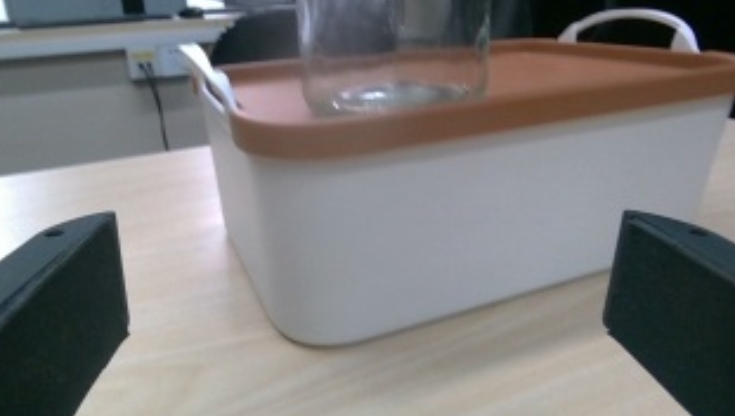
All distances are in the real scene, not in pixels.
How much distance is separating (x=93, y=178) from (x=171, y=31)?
1072 millimetres

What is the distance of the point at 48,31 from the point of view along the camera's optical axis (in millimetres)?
1238

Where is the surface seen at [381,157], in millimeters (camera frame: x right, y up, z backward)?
(5, 18, -187)

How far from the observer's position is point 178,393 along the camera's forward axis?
0.196 m

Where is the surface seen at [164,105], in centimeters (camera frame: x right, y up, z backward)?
(-58.3, 29.5, -141.3)

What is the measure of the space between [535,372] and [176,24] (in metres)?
1.417

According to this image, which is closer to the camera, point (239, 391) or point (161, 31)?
point (239, 391)

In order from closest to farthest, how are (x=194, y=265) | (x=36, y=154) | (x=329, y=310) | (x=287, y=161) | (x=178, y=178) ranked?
(x=287, y=161)
(x=329, y=310)
(x=194, y=265)
(x=178, y=178)
(x=36, y=154)

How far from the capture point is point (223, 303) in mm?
254

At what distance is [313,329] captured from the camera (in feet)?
0.704

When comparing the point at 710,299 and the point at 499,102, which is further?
the point at 499,102

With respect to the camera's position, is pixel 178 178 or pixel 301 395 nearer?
pixel 301 395

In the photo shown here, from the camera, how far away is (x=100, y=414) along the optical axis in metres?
0.184

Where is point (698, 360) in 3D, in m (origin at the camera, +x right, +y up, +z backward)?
(0.049, -0.023, -0.082)

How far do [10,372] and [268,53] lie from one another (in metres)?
1.011

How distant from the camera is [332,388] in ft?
0.654

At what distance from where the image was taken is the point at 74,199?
1.269 feet

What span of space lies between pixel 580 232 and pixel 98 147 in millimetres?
1423

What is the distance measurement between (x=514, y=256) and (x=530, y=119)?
65mm

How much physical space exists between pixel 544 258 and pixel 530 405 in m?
0.077

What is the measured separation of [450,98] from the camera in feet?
0.650

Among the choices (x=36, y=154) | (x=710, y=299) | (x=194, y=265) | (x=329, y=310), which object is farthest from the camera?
(x=36, y=154)

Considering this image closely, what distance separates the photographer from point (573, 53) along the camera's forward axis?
1.162 ft
